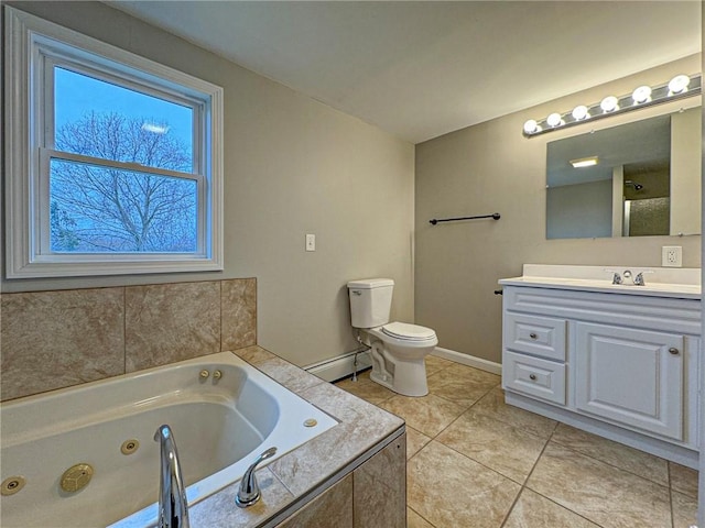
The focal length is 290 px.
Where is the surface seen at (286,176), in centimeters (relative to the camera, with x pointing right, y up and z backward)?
(-45, 60, -198)

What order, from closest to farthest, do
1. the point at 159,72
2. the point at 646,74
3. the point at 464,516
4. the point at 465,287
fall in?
the point at 464,516 → the point at 159,72 → the point at 646,74 → the point at 465,287

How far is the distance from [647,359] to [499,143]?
176 cm

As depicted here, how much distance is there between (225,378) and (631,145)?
9.20 feet

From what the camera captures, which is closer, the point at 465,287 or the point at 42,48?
the point at 42,48

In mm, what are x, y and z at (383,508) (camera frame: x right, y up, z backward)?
(100, -778, -920)

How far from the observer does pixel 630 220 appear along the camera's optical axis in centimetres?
182

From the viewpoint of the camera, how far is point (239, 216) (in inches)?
69.6

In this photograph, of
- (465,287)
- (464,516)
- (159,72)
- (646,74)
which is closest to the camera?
(464,516)

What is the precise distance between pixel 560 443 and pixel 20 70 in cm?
303

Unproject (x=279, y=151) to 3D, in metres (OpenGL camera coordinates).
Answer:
(-0.49, 0.75, -1.93)

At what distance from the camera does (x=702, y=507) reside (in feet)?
2.06

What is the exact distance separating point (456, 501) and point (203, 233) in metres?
1.82

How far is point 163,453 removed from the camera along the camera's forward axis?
565 mm

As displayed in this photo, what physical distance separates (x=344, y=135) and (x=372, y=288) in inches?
49.0

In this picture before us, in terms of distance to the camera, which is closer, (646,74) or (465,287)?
(646,74)

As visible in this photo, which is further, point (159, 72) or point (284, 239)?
point (284, 239)

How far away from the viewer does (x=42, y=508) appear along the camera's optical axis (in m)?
1.01

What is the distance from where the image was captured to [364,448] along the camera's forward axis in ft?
2.90

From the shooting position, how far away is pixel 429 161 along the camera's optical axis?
112 inches

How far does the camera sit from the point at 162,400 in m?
1.40

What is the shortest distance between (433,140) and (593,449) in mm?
2568

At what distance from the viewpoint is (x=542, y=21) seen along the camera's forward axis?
55.5 inches
